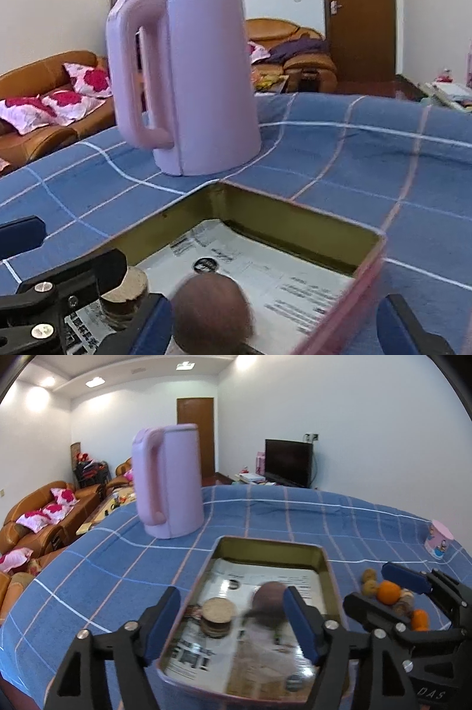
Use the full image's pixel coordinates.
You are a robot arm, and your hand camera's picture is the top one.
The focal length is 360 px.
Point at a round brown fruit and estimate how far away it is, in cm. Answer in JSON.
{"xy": [212, 318], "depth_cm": 17.1}
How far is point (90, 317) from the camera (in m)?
0.209
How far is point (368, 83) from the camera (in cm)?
407.4
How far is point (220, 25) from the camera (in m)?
0.336
